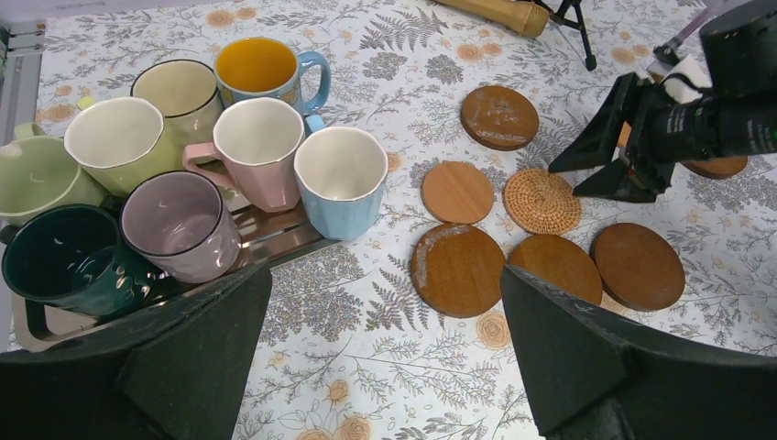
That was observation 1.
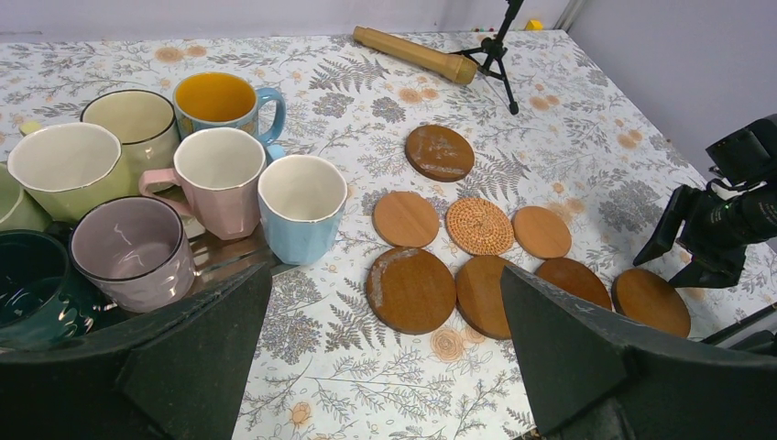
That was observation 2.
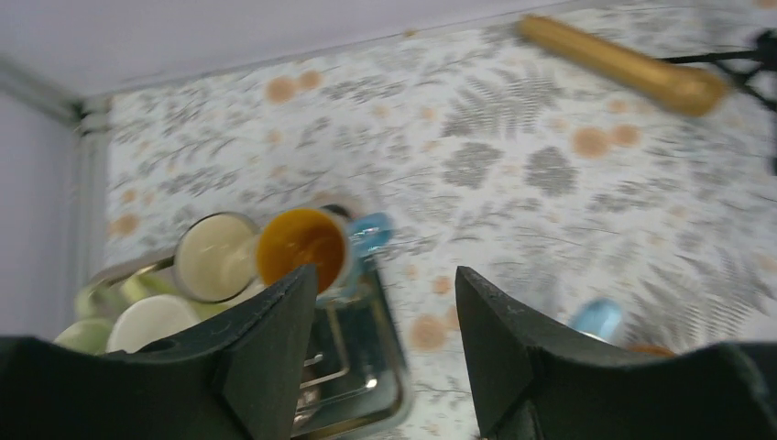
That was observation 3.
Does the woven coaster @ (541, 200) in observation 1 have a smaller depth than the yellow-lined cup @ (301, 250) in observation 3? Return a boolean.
False
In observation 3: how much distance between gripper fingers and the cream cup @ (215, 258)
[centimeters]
~32.2 cm
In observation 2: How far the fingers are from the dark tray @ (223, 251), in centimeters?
~35.3 cm
